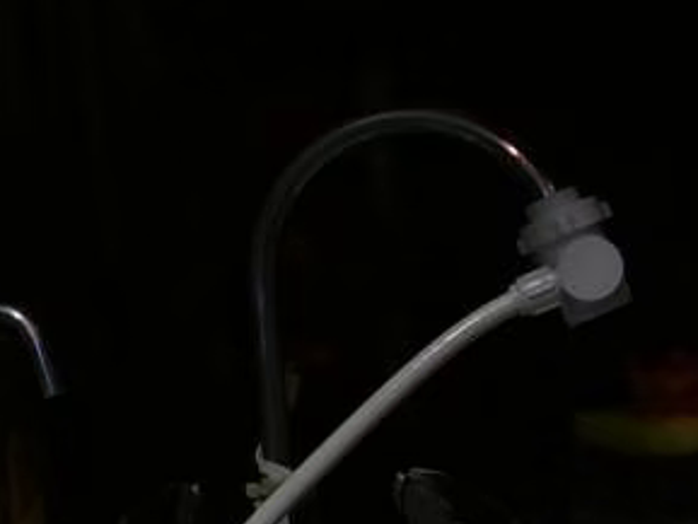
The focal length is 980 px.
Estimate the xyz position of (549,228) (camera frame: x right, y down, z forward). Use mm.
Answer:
(95, -15, 488)

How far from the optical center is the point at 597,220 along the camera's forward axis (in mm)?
489

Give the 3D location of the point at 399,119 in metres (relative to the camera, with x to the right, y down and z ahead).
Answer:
(0.024, -0.071, 0.510)

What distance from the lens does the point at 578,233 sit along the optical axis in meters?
0.482

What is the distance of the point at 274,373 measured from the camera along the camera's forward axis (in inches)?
21.42

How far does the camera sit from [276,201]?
1.737ft

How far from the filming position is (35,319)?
391 mm

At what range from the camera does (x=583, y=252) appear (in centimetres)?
47.0

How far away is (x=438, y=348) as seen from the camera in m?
0.462

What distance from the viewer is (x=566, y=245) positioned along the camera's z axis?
479 mm

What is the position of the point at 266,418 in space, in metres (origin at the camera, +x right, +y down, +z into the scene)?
(-0.046, 0.089, 0.547)

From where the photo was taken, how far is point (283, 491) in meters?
0.440
